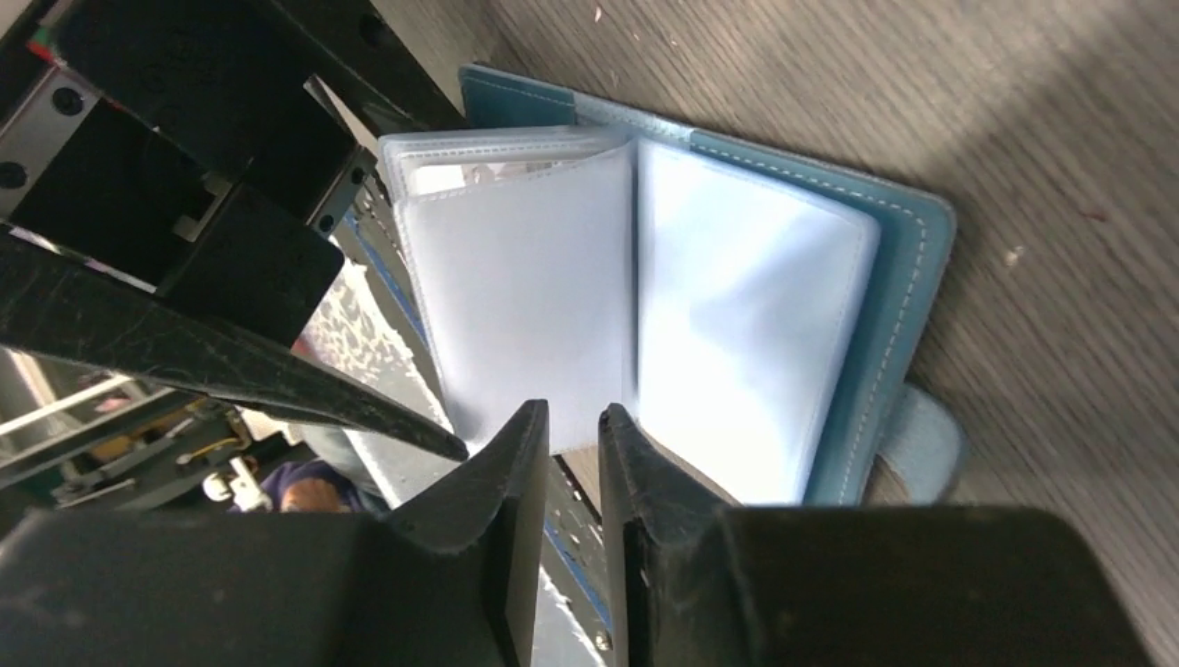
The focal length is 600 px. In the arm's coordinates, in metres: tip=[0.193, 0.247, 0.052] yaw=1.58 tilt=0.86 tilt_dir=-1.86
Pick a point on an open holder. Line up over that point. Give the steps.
Open holder: pixel (751, 306)
Going straight down, the gripper lands at: (665, 354)
Offset right in the picture ≈ 0.024 m
Offset up in the picture ≈ 0.029 m
Picture right, in the arm's axes = (cos(yaw), sin(yaw)) = (cos(1.58), sin(1.58)) = (-0.009, 1.000)
Picture up, in the arm's axes = (-sin(yaw), cos(yaw)) = (-1.000, -0.009)
Move = offset right × picture right + offset up × picture up = 0.024 × (-0.009, 1.000) + 0.029 × (-1.000, -0.009) = (-0.029, 0.024) m
Target = tip + move = (0.193, 0.247) + (-0.029, 0.024) = (0.164, 0.271) m
Distance to move = √((-0.029)² + 0.024²) = 0.038 m
Lined up already (within 0.02 m)? 0.038 ≥ 0.02, so no
